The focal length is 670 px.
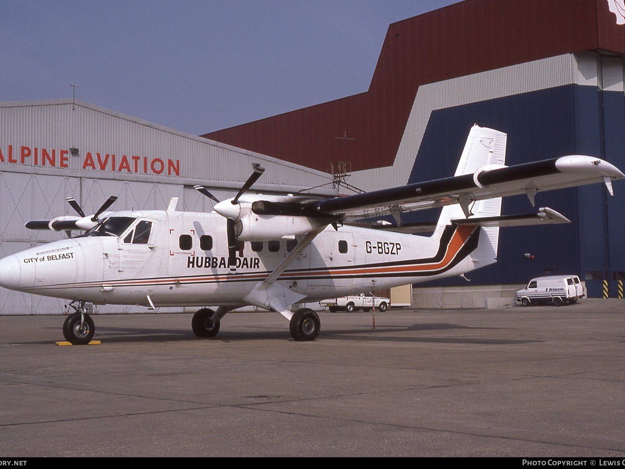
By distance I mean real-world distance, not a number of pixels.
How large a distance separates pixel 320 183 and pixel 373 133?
12.7 m

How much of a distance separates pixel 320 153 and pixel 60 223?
49.6 m

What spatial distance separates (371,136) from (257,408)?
5758cm

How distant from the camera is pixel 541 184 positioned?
44.5 feet

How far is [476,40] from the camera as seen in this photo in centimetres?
5369

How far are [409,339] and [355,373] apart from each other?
24.3ft

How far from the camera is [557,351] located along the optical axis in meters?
13.0

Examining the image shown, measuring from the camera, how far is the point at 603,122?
163 ft

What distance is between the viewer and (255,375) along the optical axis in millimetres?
9635

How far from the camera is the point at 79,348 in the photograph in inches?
559

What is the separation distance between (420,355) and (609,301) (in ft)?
122

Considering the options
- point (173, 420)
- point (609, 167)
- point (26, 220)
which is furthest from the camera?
point (26, 220)

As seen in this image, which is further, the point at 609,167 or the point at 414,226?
the point at 414,226

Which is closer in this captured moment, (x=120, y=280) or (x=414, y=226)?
(x=120, y=280)

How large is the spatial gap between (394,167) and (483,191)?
4667 centimetres

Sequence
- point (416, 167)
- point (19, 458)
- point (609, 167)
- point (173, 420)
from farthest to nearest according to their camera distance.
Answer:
point (416, 167) → point (609, 167) → point (173, 420) → point (19, 458)

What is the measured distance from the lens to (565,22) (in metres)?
49.0

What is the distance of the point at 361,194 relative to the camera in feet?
52.0

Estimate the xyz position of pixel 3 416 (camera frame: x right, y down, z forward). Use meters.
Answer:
(-2.98, 1.76, 6.45)

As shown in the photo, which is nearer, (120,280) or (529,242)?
(120,280)

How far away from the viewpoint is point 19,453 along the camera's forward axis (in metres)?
4.90

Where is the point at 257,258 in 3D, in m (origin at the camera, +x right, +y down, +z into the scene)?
(-1.42, 0.63, 17.26)

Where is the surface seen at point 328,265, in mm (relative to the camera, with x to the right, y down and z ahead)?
(454, 859, 18535)
